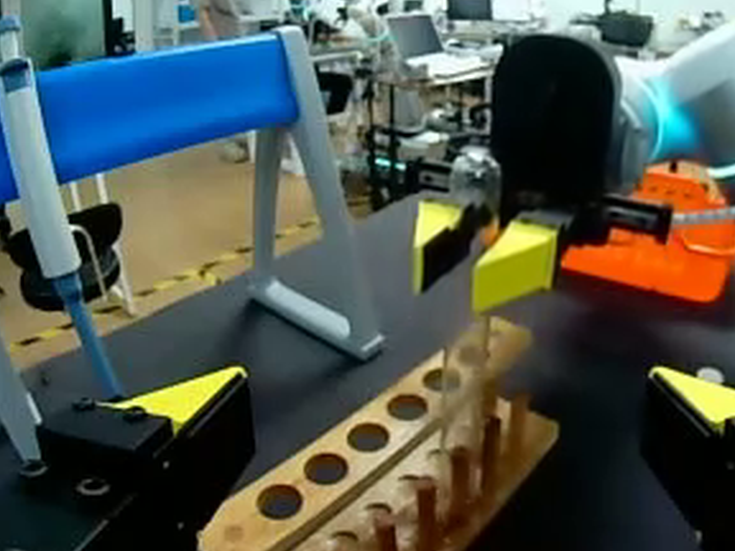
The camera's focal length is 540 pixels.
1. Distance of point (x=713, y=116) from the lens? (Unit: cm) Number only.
31.8
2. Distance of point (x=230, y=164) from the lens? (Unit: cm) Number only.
370.9
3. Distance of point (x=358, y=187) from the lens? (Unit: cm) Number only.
307.4
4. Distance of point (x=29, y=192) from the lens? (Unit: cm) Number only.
25.0
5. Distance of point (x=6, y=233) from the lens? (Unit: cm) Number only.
250.7
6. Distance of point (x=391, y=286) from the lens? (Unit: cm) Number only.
57.8
